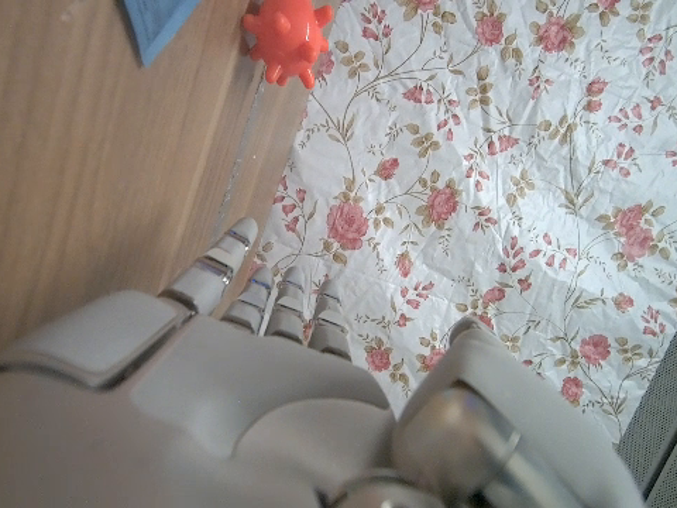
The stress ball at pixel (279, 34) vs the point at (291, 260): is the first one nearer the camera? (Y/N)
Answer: Y
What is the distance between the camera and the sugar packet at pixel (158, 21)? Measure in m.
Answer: From where the picture was taken, the sugar packet at pixel (158, 21) is about 0.134 m away.
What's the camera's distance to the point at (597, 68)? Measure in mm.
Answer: The point at (597, 68) is at a depth of 602 mm.
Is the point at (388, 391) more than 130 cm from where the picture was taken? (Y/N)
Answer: N
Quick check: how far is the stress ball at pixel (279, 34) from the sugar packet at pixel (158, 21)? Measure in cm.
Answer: As the crow flies, the stress ball at pixel (279, 34) to the sugar packet at pixel (158, 21) is 10.0 cm.
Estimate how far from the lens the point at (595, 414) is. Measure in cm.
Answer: The distance between the lens and the point at (595, 414) is 66.8 cm.
